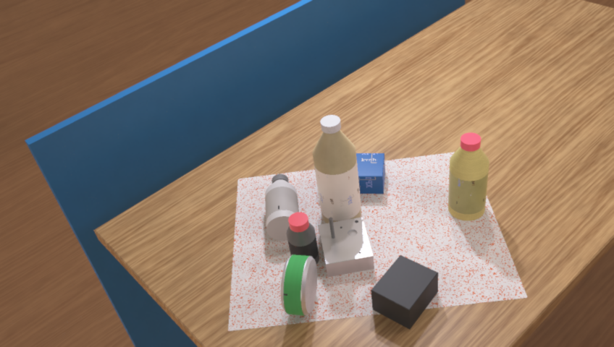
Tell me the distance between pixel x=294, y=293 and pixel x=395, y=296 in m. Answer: 0.14 metres
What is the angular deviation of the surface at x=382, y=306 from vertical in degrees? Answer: 0 degrees
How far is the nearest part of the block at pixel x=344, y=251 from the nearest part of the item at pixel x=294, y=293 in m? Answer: 0.02 metres
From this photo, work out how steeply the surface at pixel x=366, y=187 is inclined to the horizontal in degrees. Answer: 90 degrees
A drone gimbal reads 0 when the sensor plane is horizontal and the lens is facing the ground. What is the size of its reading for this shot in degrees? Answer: 50 degrees
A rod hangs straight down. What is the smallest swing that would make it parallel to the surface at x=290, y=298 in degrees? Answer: 24 degrees
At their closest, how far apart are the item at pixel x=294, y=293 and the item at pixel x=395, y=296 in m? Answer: 0.09 metres
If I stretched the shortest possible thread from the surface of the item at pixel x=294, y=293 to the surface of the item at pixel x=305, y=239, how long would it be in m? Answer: 0.02 metres
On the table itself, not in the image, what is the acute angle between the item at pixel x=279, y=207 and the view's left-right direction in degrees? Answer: 85 degrees
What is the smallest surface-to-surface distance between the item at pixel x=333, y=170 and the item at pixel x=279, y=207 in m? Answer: 0.04 metres
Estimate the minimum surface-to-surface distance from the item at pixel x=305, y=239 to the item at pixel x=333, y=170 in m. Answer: 0.06 metres
